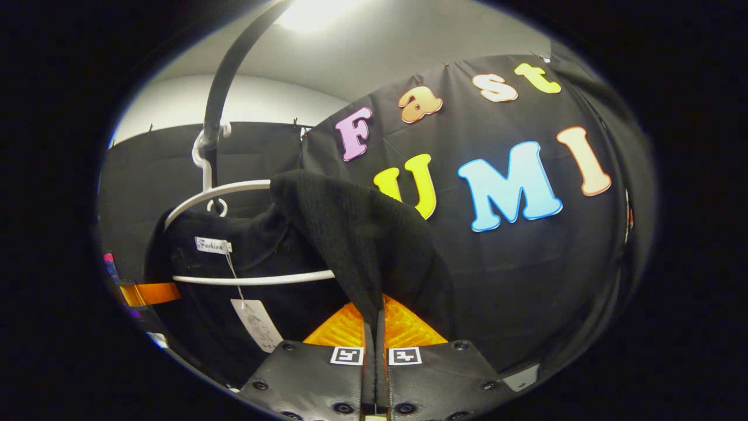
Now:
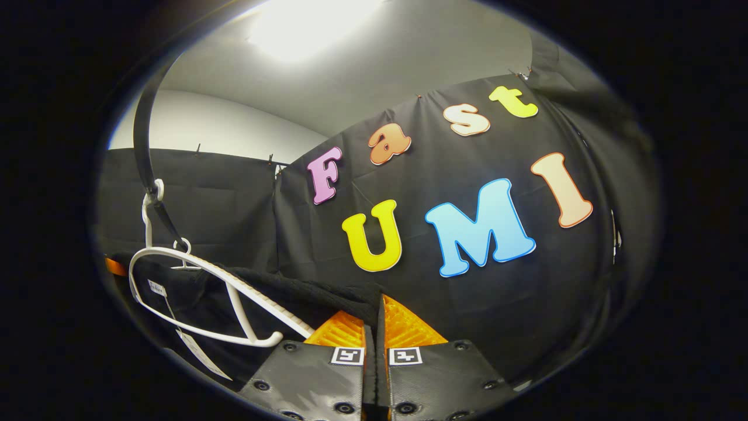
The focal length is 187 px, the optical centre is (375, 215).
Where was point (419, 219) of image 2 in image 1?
[452, 174]
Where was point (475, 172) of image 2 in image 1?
[506, 134]
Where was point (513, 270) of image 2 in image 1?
[541, 230]
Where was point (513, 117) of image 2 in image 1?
[538, 91]
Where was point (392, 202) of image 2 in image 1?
[427, 156]
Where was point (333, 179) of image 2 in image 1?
[363, 136]
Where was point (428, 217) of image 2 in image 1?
[460, 172]
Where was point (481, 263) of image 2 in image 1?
[512, 219]
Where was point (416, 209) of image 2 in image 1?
[449, 164]
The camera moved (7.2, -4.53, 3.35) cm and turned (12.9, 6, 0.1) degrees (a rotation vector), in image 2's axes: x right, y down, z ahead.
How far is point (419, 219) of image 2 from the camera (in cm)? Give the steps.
Same point in image 1: (452, 174)
Lens distortion: too large to triangulate
Depth ≈ 80.5 cm
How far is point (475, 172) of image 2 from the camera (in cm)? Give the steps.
Same point in image 1: (506, 134)
Lens distortion: too large to triangulate
Depth ≈ 69.4 cm
